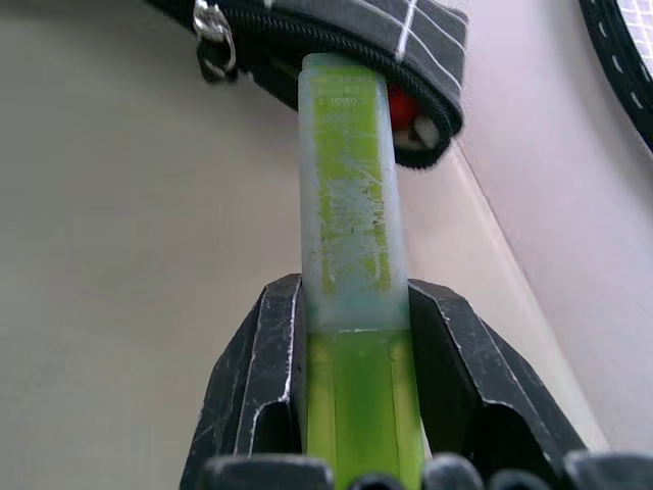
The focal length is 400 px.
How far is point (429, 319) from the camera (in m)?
0.077
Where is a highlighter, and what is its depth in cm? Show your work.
Location: (351, 234)
Opposite edges: (302, 272), (405, 270)
Size in pixels = √((405 − 302)² + (272 − 270)²) = 103 px
True size ≈ 2.3 cm
Depth = focal length × true size ÷ size in pixels = 400 × 2.3 ÷ 103 = 8.9 cm
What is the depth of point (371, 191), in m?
0.094
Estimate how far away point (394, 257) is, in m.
0.089
